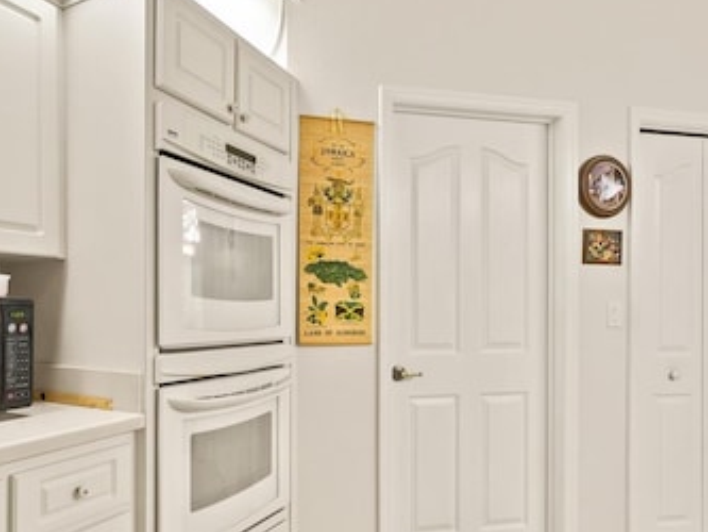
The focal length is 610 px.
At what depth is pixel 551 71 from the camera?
3.04 metres

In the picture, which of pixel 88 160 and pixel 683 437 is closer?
pixel 88 160

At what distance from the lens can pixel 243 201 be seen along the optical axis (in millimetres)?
1983

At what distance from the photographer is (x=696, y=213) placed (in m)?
3.34

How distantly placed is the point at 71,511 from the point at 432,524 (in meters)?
1.89

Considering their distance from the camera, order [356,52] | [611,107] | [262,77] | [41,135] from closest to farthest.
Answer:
[41,135]
[262,77]
[356,52]
[611,107]

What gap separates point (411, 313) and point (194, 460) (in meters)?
1.35

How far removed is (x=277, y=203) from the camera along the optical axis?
2.21m

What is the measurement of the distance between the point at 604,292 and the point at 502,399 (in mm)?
662

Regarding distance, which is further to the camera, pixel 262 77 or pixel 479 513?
pixel 479 513

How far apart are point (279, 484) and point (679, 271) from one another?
7.28 ft

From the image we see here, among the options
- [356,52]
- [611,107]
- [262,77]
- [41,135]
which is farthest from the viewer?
[611,107]

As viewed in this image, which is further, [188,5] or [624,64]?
[624,64]

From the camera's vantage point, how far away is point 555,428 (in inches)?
116

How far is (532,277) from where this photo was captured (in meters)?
3.01

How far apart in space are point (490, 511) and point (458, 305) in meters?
0.95

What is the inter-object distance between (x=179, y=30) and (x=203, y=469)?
4.10ft

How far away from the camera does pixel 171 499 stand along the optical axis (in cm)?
153

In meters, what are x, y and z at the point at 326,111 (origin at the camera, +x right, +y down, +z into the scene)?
(-0.13, -0.61, 2.57)

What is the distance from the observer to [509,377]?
2937 mm

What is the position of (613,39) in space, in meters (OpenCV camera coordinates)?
(1.12, -1.00, 3.17)

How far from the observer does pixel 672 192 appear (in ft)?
10.8

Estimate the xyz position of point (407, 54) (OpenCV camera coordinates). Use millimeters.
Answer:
(192, -878, 2769)
